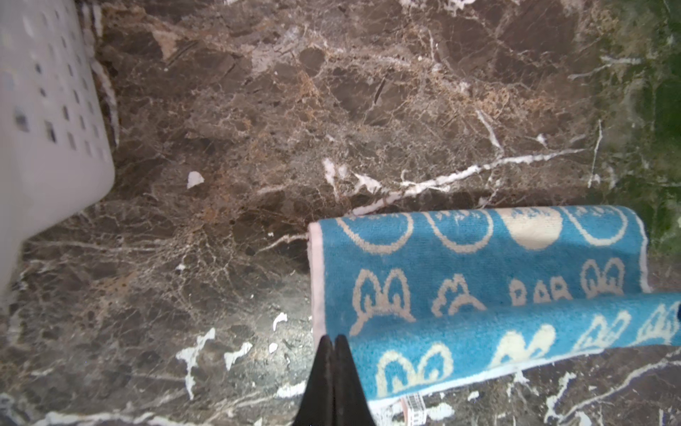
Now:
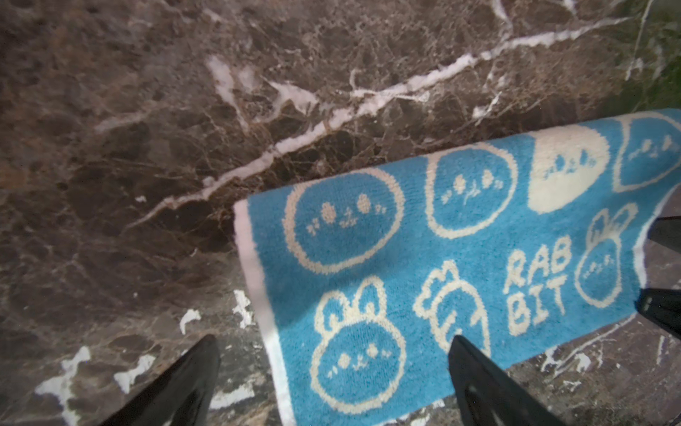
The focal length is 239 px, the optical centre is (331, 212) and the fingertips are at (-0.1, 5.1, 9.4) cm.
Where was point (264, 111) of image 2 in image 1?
[349, 190]
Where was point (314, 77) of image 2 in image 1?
[380, 172]
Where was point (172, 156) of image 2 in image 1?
[294, 211]
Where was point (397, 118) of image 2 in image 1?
[428, 200]
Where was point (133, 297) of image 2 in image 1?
[250, 298]
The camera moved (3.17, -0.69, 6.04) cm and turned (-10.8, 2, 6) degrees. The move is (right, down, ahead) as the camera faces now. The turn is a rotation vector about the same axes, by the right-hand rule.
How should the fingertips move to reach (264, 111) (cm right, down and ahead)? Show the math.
Same point in image 1: (349, 190)
Lens distortion: small
With the camera's turn undone = (349, 190) rotated by (10.8, -2, -6) degrees = (336, 142)
Shift in x = 336 − 264 = 72 px
Pixels from centre = 336 − 331 = 5 px
Depth = (focal length × move right − pixels from centre × move ahead) / shift = (239 × 3.17 − 5 × 6.04) / 72 = (757.63 − 30.2) / 72 = 727.43 / 72 = 10.1 cm
Right of the camera ≈ -2.8 cm
Down from the camera ≈ -4.0 cm
From the fingertips = (right, down, depth) − fingertips = (-2.8, -4.0, 10.1) − (-0.1, 5.1, 9.4) = (-2.7, -9.1, 0.7) cm
Between the fingers? no
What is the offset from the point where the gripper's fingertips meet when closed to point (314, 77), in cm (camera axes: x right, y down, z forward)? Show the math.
Same point in image 1: (380, 172)
Lens distortion: small
With the camera's turn undone = (380, 172) rotated by (10.8, -2, -6) degrees = (367, 119)
Shift in x = 367 − 314 = 53 px
Pixels from centre = 367 − 331 = 36 px
Depth = (focal length × move right − pixels from centre × move ahead) / shift = (239 × 3.17 − 36 × 6.04) / 53 = (757.63 − 217.44) / 53 = 540.19 / 53 = 10.2 cm
Right of the camera ≈ -0.7 cm
Down from the camera ≈ -5.4 cm
From the fingertips = (right, down, depth) − fingertips = (-0.7, -5.4, 10.2) − (-0.1, 5.1, 9.4) = (-0.6, -10.5, 0.8) cm
Between the fingers? no
